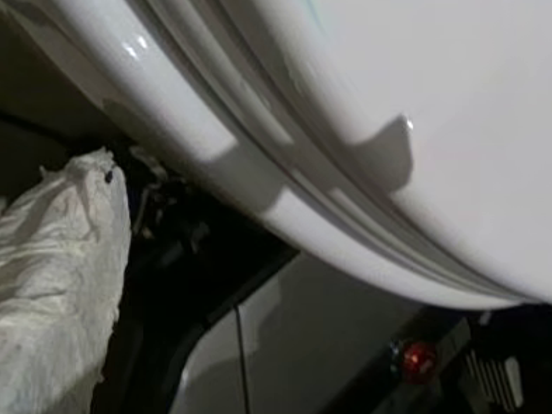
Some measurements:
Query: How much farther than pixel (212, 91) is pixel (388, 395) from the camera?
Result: 33.4 centimeters
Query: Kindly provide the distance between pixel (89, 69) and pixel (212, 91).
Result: 2.4 centimeters
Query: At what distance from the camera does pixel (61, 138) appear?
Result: 63.0 centimeters
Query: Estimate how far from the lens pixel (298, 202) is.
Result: 20.9 centimeters
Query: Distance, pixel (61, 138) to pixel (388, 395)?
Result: 27.9 centimeters
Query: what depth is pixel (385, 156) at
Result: 17.9 centimeters
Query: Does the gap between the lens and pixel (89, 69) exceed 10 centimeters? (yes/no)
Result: yes
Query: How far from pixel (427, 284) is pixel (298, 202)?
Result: 5.4 centimeters
